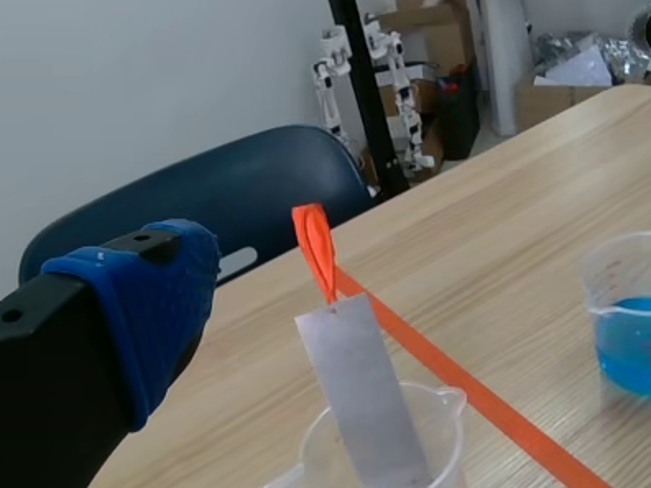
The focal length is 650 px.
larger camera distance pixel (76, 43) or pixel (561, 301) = pixel (76, 43)
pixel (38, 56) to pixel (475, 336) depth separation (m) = 0.69
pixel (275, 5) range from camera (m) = 1.80
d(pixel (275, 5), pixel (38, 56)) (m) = 0.76
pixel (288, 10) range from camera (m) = 1.85
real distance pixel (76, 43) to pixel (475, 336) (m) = 1.06
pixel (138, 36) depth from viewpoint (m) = 1.41
